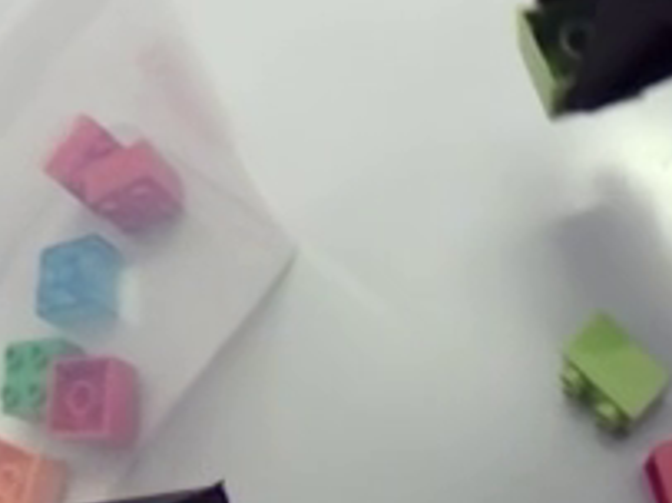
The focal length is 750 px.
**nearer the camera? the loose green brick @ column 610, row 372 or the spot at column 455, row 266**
loose green brick @ column 610, row 372

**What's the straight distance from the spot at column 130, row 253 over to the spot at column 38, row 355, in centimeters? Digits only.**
4.2

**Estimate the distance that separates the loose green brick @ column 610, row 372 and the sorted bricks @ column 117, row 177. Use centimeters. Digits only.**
15.5

